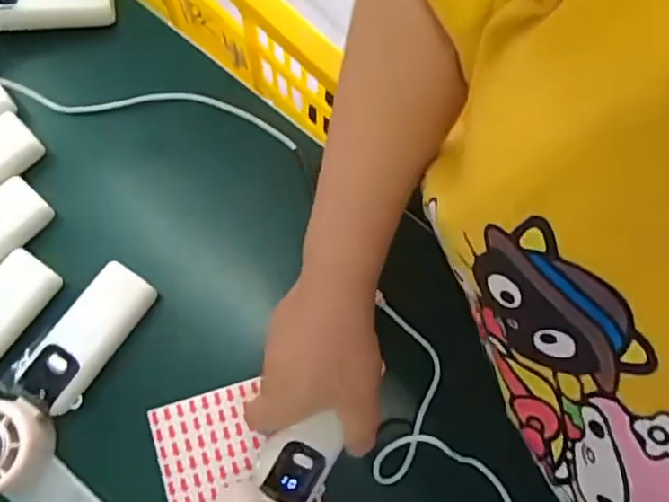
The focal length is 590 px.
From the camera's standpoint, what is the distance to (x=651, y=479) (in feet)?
0.653

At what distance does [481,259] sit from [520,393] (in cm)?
6.4

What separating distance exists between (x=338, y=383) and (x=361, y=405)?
0.060 ft

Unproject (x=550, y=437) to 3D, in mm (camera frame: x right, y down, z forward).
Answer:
(84, 73, 239)

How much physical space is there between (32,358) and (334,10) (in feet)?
2.208

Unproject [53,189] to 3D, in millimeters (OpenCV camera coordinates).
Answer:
(-219, -48, 440)

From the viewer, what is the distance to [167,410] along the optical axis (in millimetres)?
413

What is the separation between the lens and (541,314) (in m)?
0.212

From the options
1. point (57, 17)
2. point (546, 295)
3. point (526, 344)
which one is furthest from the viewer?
point (57, 17)

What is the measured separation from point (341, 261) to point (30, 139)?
0.267 m

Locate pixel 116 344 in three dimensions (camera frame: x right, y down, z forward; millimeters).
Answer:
(-153, 64, 401)

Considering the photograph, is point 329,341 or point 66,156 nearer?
point 329,341

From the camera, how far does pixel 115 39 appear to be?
468 mm

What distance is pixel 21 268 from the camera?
0.407m

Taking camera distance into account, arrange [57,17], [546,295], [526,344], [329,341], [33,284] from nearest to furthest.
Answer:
1. [546,295]
2. [526,344]
3. [329,341]
4. [33,284]
5. [57,17]

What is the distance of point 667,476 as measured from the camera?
19.4 centimetres

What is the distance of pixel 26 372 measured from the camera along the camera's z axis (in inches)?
14.91

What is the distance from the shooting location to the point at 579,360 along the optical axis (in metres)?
0.217

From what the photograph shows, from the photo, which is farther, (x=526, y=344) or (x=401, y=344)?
(x=401, y=344)

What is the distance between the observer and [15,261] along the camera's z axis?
407 millimetres

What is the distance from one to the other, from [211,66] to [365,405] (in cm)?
29.2

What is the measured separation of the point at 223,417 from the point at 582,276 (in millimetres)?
293

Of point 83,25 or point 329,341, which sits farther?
point 83,25
